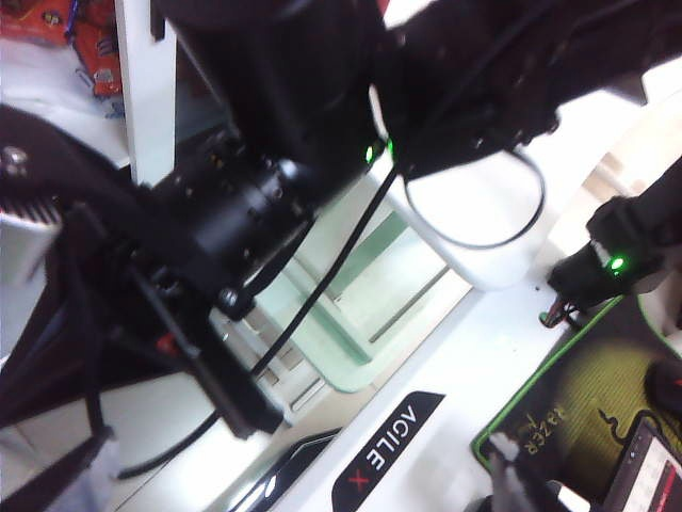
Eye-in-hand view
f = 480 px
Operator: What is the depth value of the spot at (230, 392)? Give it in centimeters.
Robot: 17.7 centimeters
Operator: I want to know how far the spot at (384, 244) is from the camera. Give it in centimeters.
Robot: 81.4 centimeters
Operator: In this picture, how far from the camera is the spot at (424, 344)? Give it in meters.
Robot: 0.463 meters
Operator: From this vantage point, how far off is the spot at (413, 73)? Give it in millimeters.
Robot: 182 millimeters
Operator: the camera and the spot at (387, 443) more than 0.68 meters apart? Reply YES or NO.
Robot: NO
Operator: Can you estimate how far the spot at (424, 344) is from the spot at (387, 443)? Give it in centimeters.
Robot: 10.4 centimeters
